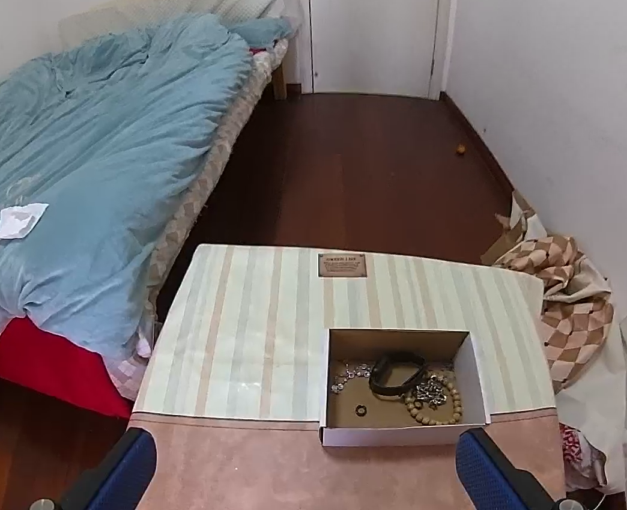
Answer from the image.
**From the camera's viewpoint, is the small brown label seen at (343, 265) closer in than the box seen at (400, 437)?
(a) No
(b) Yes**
(a) No

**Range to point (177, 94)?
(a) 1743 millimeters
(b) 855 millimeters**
(b) 855 millimeters

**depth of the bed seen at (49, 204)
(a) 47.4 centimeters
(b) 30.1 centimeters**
(a) 47.4 centimeters

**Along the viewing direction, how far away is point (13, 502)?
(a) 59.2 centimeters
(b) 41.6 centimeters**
(a) 59.2 centimeters

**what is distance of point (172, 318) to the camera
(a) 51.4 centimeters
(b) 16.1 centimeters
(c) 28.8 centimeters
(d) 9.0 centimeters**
(a) 51.4 centimeters

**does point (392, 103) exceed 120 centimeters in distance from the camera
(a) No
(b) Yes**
(b) Yes

